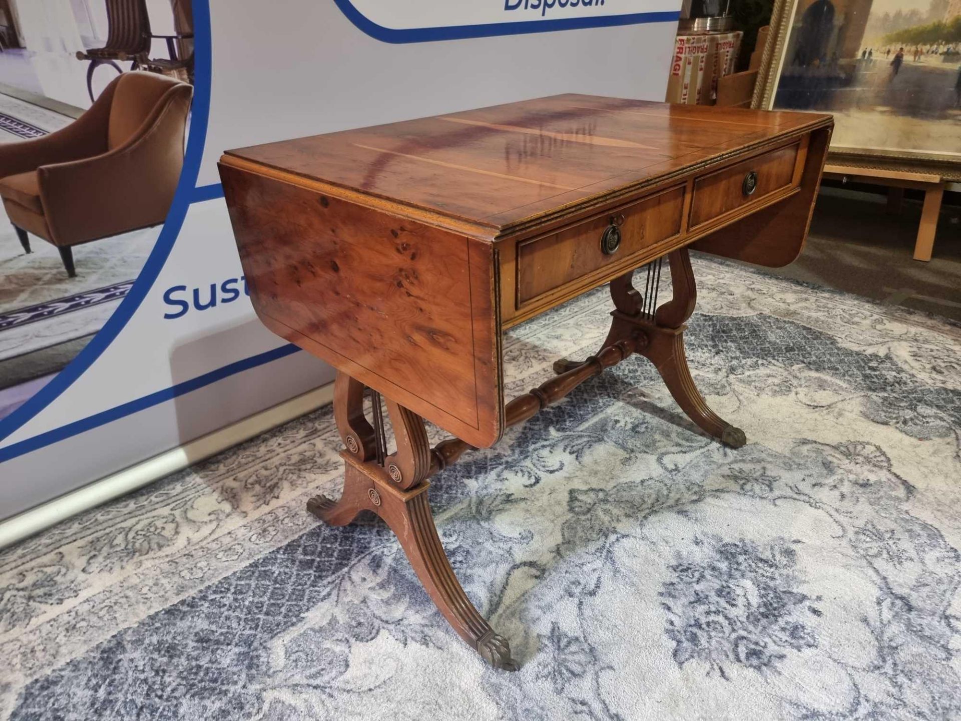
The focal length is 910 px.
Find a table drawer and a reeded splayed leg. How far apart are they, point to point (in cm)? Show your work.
Table drawer: pixel (586, 243), depth: about 147.5 cm
Reeded splayed leg: pixel (403, 508), depth: about 176.5 cm
Difference across the image: about 57.6 cm
Depth difference = 176.5 - 147.5 = 29.0 cm
Total distance = sqrt(difference across the image^2 + depth difference^2) = sqrt(57.6^2 + 29.0^2) = 64.5 cm
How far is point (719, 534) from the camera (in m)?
1.99
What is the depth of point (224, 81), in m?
1.99
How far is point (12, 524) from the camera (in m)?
2.01
